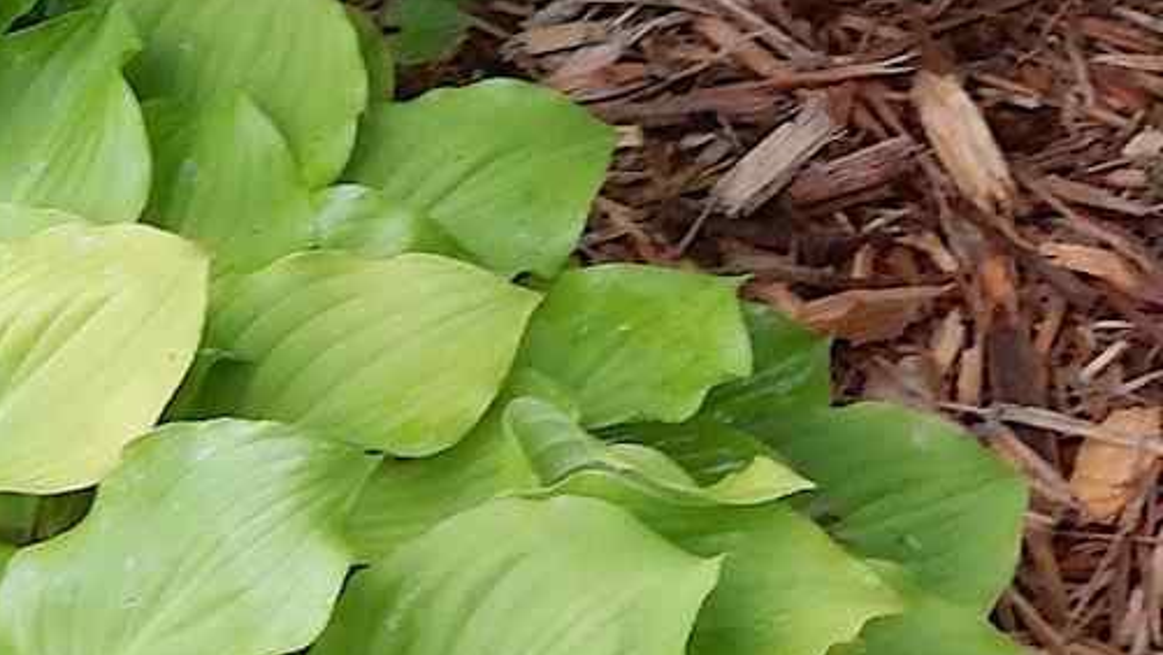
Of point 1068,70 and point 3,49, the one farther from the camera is point 1068,70.
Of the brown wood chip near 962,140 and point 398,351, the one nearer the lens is point 398,351.
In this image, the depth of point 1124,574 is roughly 849 mm.
